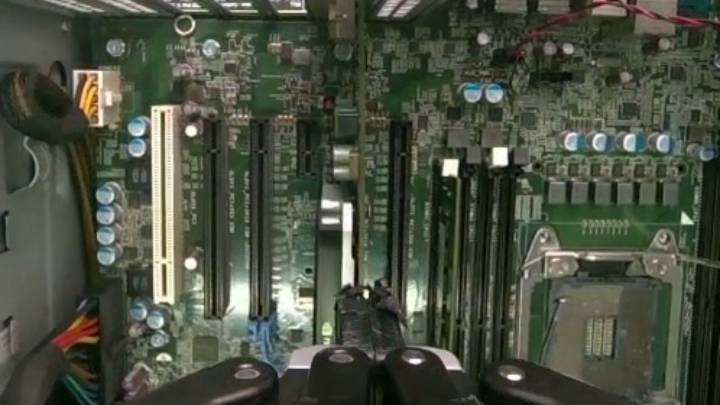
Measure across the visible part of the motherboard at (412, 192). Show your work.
Physical size ≈ 27.4 cm
Opposite edges: (99, 177), (702, 206)
Size in the image = √((702 − 99)² + (206 − 177)²) = 604 px
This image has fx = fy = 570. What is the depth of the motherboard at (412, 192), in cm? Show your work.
Distance from the camera = focal length × physical size ÷ size in the image = 570 × 27.4 ÷ 604 = 25.9 cm
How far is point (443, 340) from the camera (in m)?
0.26
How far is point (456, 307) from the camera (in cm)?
26.0
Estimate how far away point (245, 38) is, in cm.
25.0
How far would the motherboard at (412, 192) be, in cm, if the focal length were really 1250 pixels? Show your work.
Distance from the camera = focal length × physical size ÷ size in the image = 1250 × 27.4 ÷ 604 = 56.7 cm
